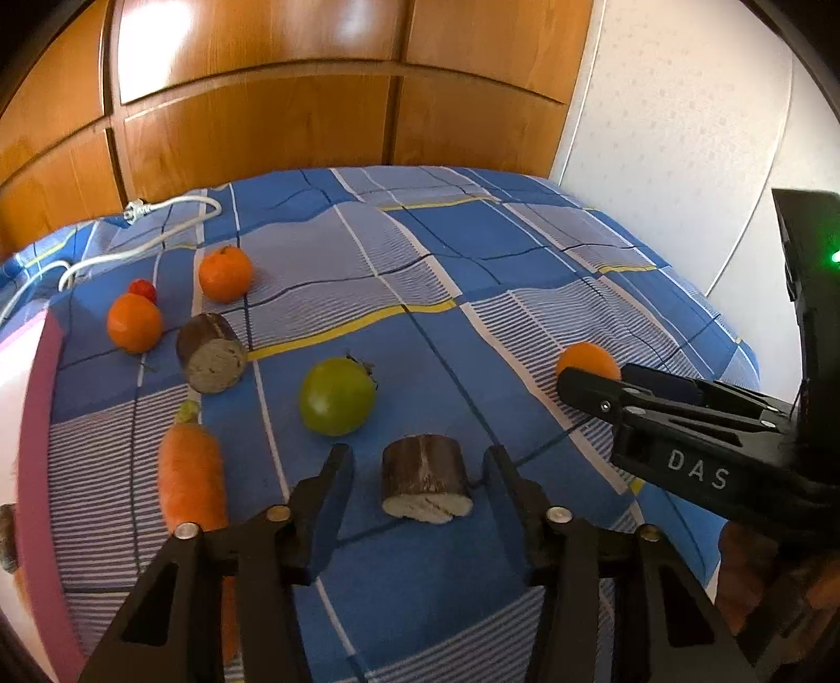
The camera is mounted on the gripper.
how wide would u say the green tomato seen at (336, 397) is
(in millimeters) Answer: 30 millimeters or so.
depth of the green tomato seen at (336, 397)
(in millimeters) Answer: It's 120 millimeters away.
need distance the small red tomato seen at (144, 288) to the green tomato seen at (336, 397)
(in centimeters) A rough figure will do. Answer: About 17 centimeters apart.
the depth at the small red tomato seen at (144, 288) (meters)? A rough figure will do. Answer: The depth is 0.15 meters.
